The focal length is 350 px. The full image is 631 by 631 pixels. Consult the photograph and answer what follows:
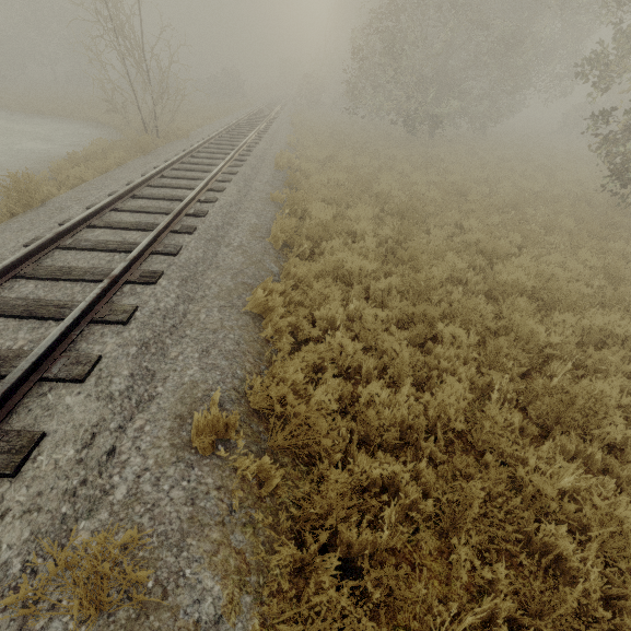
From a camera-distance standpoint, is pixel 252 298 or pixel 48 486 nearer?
pixel 48 486

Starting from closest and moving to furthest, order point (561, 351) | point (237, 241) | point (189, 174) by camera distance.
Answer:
point (561, 351), point (237, 241), point (189, 174)

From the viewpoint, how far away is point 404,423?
3.97 metres

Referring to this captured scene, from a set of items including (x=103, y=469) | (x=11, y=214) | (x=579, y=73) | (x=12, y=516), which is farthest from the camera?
(x=579, y=73)

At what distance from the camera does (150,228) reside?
6.71 meters

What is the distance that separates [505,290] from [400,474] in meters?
4.72

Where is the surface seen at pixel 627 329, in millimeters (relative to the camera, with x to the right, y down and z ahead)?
(4733, 212, 5392)

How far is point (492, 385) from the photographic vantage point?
465 centimetres

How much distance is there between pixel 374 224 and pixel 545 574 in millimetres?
7833

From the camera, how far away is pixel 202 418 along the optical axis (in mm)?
3090

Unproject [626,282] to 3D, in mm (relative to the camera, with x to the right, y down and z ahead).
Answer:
(6257, -667, 7154)

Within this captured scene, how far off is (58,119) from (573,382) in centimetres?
2965

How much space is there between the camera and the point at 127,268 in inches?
204

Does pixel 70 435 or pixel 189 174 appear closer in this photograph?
pixel 70 435

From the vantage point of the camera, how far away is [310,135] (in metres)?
20.8

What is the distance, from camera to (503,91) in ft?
72.4

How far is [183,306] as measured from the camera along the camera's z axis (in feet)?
16.1

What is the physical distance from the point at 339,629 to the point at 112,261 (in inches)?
220

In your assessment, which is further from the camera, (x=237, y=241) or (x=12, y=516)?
(x=237, y=241)

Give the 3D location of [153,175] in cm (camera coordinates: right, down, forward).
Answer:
(-444, -384, 952)

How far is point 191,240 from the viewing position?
6529mm

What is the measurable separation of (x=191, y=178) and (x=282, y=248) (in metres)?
4.51
